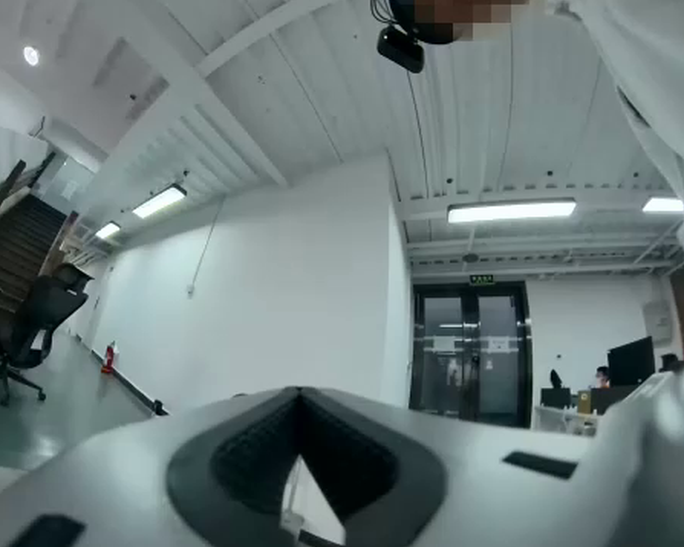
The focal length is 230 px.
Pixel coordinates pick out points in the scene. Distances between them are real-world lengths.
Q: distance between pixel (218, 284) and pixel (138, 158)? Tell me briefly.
1.86 meters or so.
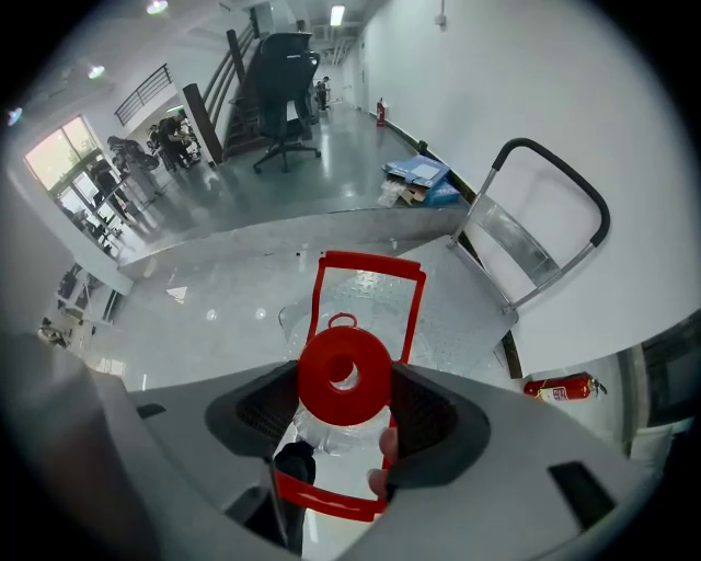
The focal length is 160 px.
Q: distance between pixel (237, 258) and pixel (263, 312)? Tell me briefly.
0.55 meters or so.
